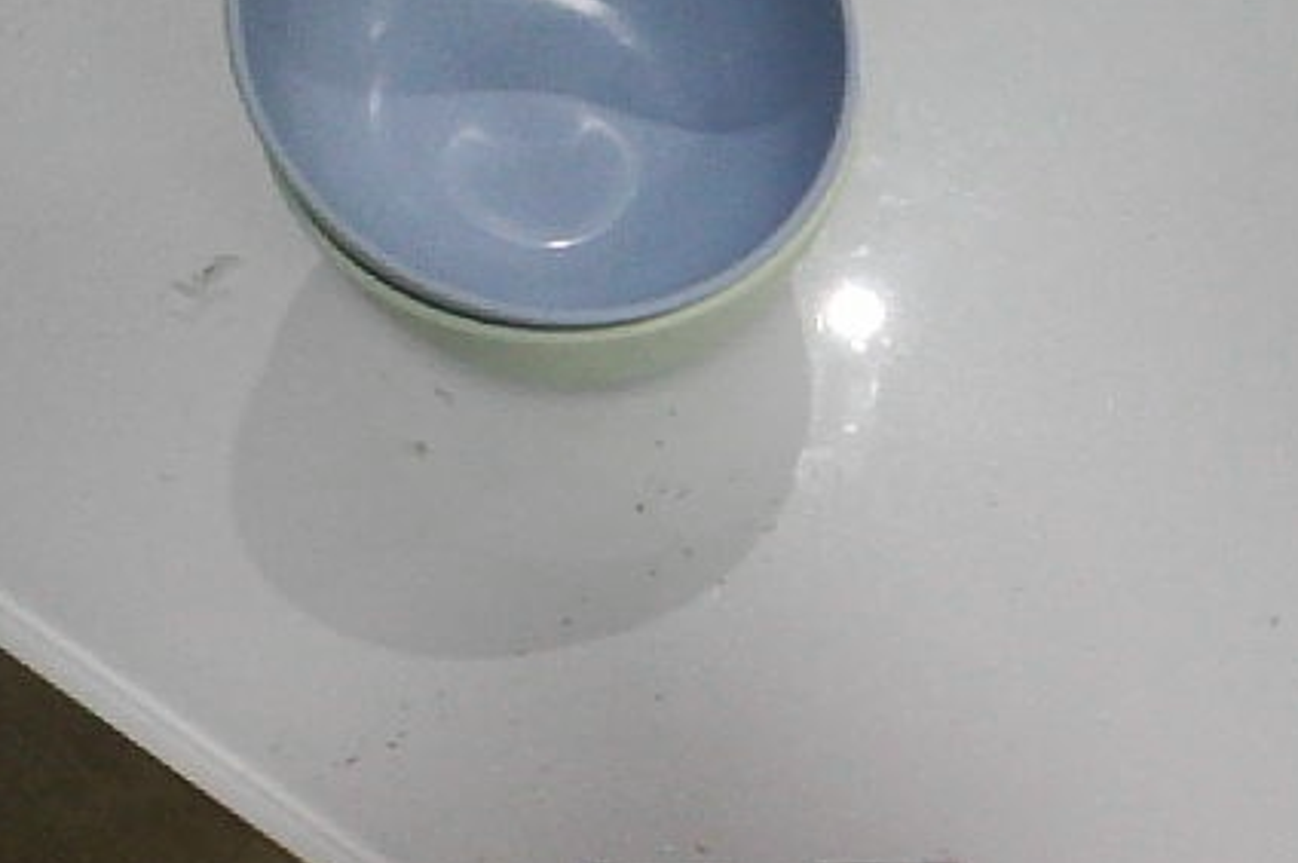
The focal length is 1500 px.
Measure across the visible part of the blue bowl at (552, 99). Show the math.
True size ≈ 12.9 cm
Opposite edges: (246, 102), (849, 102)
Apparent size = 849 - 246 = 603 px
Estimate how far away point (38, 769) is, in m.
1.061
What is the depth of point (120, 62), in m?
0.407
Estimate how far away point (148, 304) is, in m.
0.380
